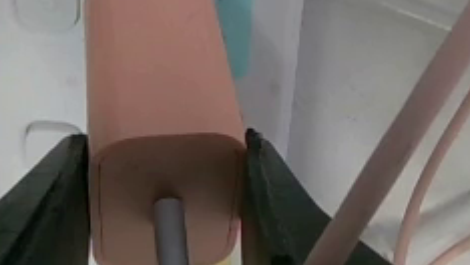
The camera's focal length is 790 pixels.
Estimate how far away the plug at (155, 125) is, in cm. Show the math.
Real size ≈ 2.7 cm
Endpoints: (87, 127), (241, 123)
Size in the image = √((241 - 87)² + (127 - 123)²) = 154 px
Depth = focal length · real size / size in the image = 790 · 2.7 / 154 = 13.9 cm
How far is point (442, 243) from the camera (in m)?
0.255
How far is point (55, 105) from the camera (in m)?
0.197
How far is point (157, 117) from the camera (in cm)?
13.7
